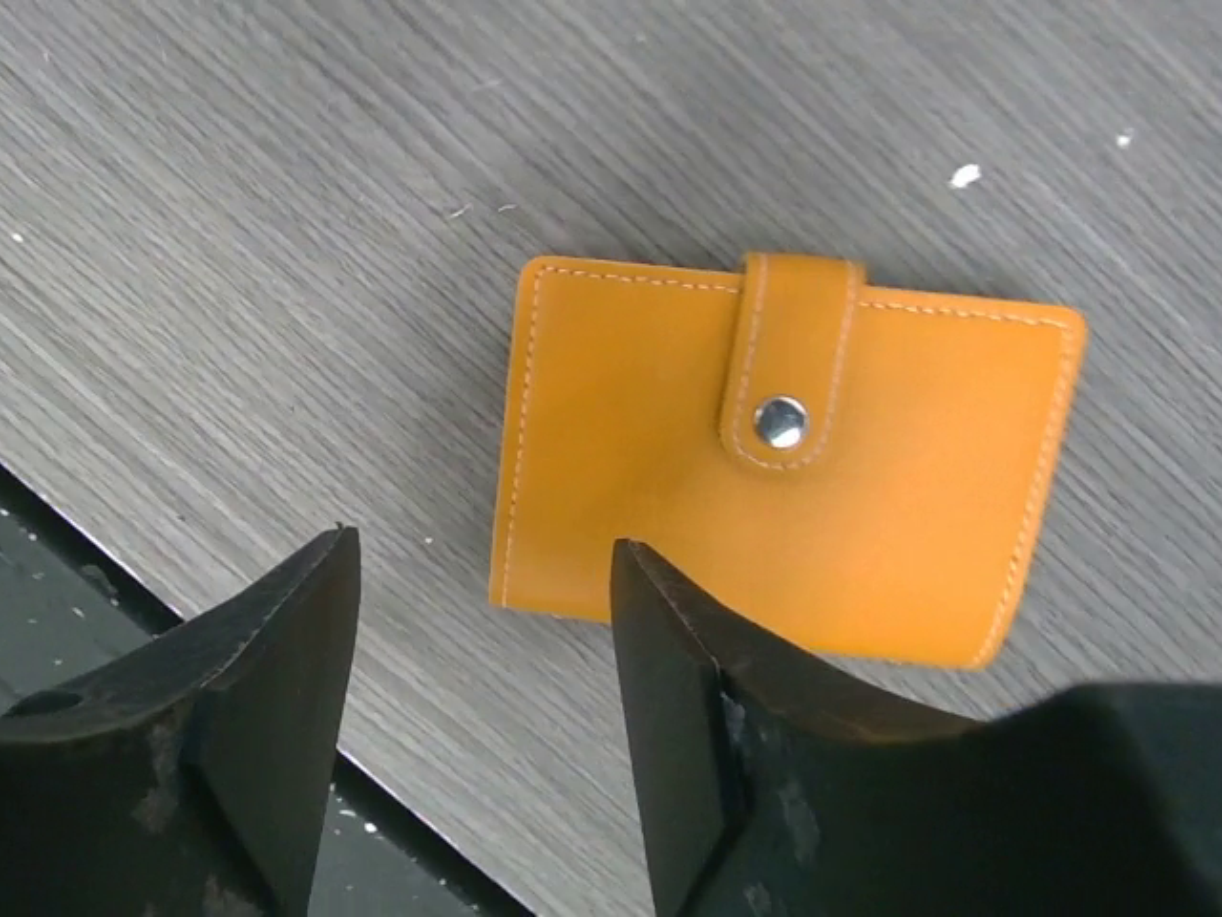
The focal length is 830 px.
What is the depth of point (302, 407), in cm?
18.7
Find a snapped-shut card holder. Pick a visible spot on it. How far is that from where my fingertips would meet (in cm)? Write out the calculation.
Where the fingertips would meet: at (476, 555), depth ≈ 14.9 cm
Snapped-shut card holder: at (778, 419), depth ≈ 15.4 cm
Forward = object depth - fingertip depth = 15.4 - 14.9 = 0.5 cm
Right of the fingertips ≈ 5.6 cm
Down from the fingertips ≈ -2.5 cm
Straight-line distance = sqrt(forward^2 + right^2 + down^2) = sqrt(0.5^2 + 5.6^2 + (-2.5)^2) = 6.2 cm
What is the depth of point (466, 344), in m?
0.18
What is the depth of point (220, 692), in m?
0.08
